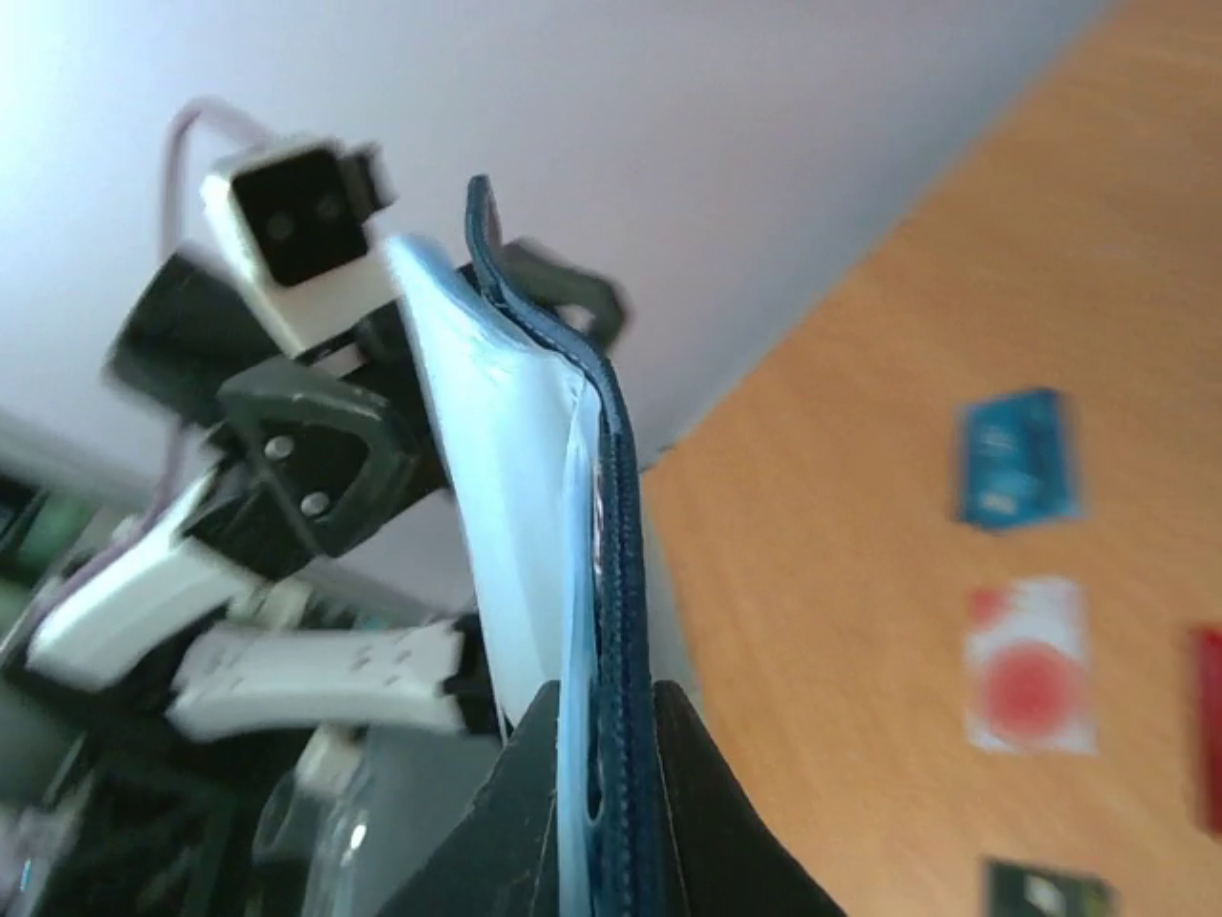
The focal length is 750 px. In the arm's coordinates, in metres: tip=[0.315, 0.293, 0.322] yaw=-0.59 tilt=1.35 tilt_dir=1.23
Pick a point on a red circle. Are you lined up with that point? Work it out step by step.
Red circle: pixel (1028, 682)
Going straight down, the gripper lands: below the picture
Offset right in the picture ≈ -0.046 m
Offset up in the picture ≈ 0.137 m
Picture right, in the arm's axes = (cos(yaw), sin(yaw)) = (cos(-0.59), sin(-0.59)) = (0.831, -0.556)
Picture up, in the arm's axes = (-sin(yaw), cos(yaw)) = (0.556, 0.831)
Move = offset right × picture right + offset up × picture up = -0.046 × (0.831, -0.556) + 0.137 × (0.556, 0.831) = (0.038, 0.139) m
Target = tip + move = (0.315, 0.293) + (0.038, 0.139) = (0.353, 0.432) m
Distance to move = √(0.038² + 0.139²) = 0.144 m
Lined up (within 0.02 m)? 0.144 ≥ 0.02, so no
